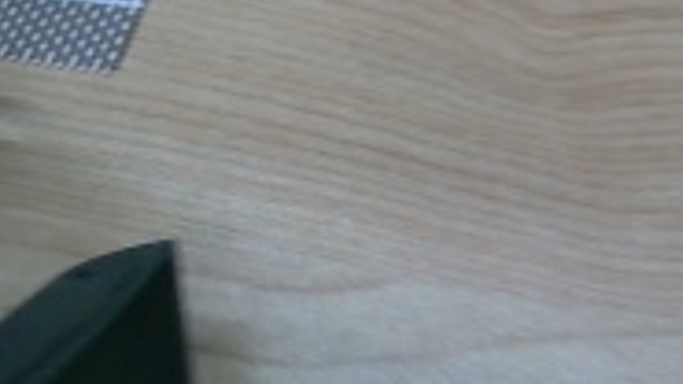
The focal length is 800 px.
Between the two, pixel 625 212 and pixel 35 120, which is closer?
pixel 625 212

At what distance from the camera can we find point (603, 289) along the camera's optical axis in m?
0.100

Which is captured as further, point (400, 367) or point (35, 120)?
point (35, 120)

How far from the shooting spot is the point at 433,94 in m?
0.118

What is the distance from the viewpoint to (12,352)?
0.069m

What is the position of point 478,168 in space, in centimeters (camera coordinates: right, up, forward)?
(1.9, 0.3, 11.2)

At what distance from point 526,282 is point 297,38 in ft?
0.172

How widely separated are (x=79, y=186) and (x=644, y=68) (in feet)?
0.273

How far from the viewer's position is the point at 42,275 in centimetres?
11.4

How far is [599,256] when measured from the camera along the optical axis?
4.04 inches

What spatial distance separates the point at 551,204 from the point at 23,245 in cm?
7.2

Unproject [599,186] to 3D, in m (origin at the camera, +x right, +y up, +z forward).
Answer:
(0.036, 0.001, 0.107)

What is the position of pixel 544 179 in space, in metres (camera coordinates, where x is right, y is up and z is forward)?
(0.029, 0.002, 0.109)

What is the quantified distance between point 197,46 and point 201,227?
0.102 ft

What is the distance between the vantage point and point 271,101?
0.122 meters

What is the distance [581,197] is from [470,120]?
0.78 inches

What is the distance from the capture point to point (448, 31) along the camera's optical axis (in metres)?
0.124

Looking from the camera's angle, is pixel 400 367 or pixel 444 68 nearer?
pixel 400 367

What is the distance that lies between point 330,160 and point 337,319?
0.078ft

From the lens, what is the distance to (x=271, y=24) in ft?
0.422

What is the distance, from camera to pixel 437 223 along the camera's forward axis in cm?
10.9
